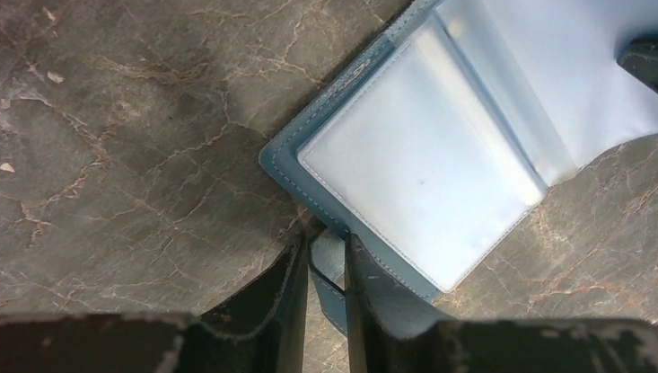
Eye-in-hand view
The spot at (156, 312) sits 15cm from the camera.
Straight-line distance, the spot at (480, 10) to the spot at (156, 312): 16cm.
Out of the spot at (582, 119) and the spot at (657, 283), closest to the camera is the spot at (582, 119).
The spot at (493, 144) is at a depth of 15cm.
The distance from the camera to the spot at (480, 10) comes out to 13cm.
